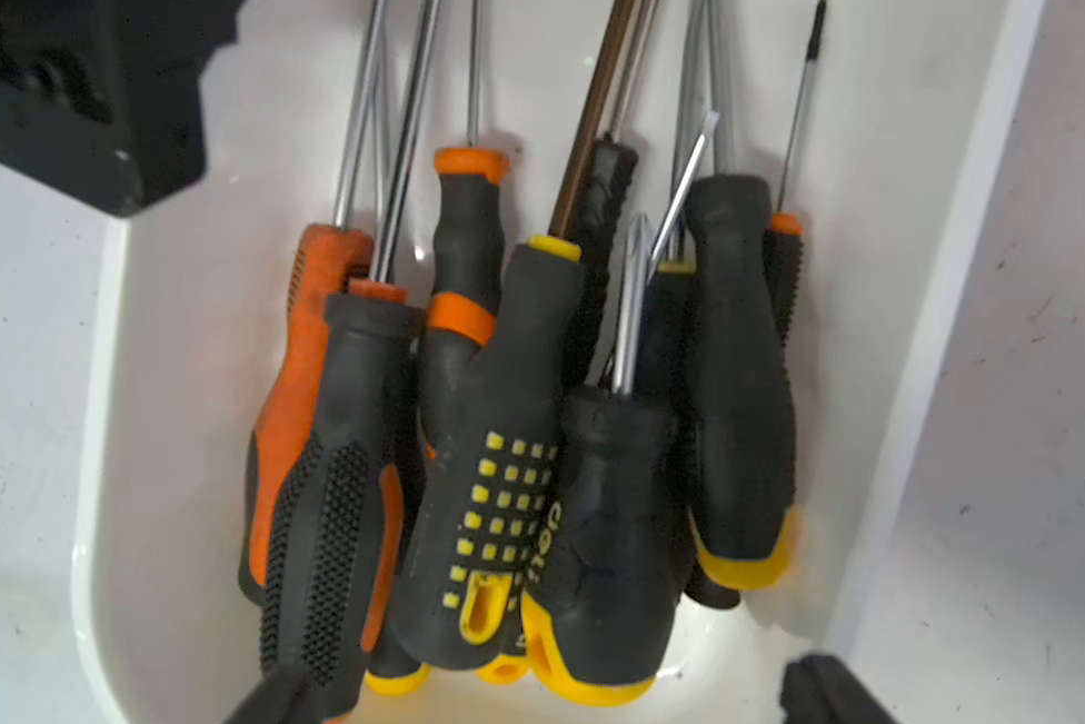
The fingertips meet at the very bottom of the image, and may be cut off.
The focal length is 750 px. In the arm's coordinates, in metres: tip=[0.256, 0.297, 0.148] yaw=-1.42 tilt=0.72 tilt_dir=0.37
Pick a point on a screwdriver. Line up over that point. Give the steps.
Screwdriver: at (340, 501)
Spot straight below the gripper: (610, 615)
Offset right in the image ≈ -0.065 m
Offset up in the image ≈ 0.021 m
Image right, in the arm's axes = (cos(yaw), sin(yaw)) = (cos(-1.42), sin(-1.42)) = (0.150, -0.989)
Image up, in the arm's axes = (-sin(yaw), cos(yaw)) = (0.989, 0.150)
Move = offset right * image right + offset up * image up = -0.065 * (0.150, -0.989) + 0.021 * (0.989, 0.150) = (0.011, 0.067) m
Goal = tip + move = (0.256, 0.297) + (0.011, 0.067) = (0.267, 0.364) m
Length of the move = sqrt(0.011^2 + 0.067^2) = 0.068 m
Lined up before moving (within 0.02 m)? 0.068 >= 0.02, so no
